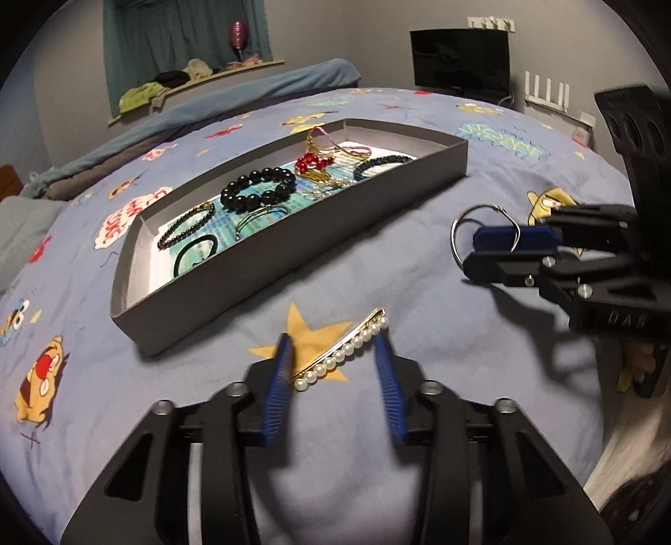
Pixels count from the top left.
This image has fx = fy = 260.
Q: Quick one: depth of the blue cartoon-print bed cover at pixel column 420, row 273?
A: about 138 mm
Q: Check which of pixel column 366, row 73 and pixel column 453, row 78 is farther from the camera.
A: pixel column 366, row 73
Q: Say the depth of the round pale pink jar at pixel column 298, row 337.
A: I can't spot any round pale pink jar.
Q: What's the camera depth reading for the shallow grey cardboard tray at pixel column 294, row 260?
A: about 144 mm
